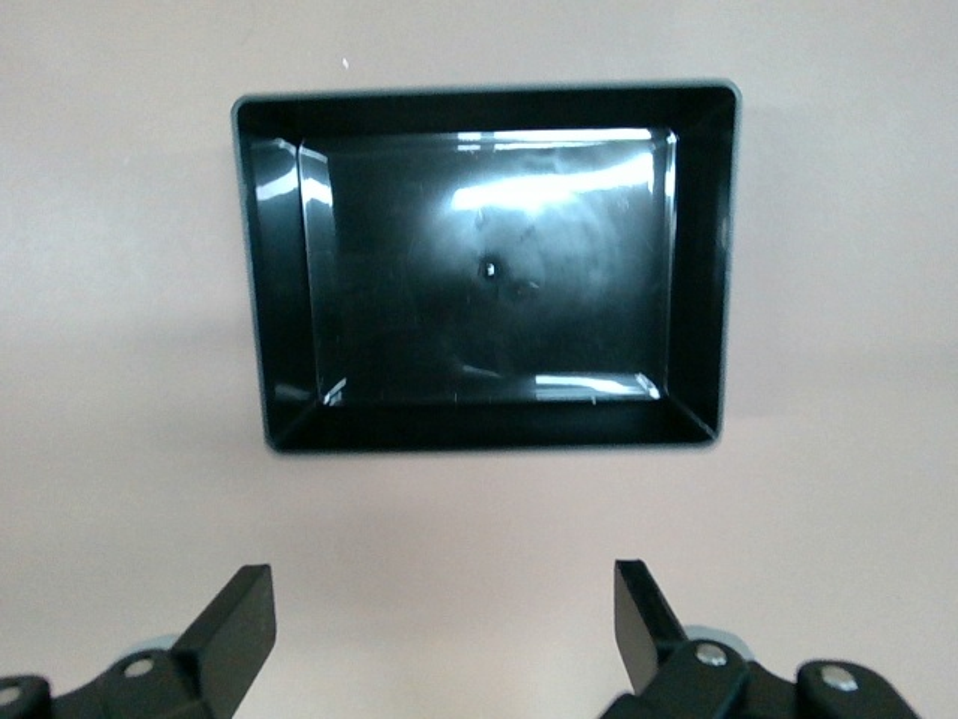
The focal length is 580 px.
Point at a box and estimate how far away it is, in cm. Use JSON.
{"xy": [696, 270], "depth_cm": 43.6}
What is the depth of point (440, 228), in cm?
47.4
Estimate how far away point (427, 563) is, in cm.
53.9
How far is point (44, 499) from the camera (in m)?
0.535
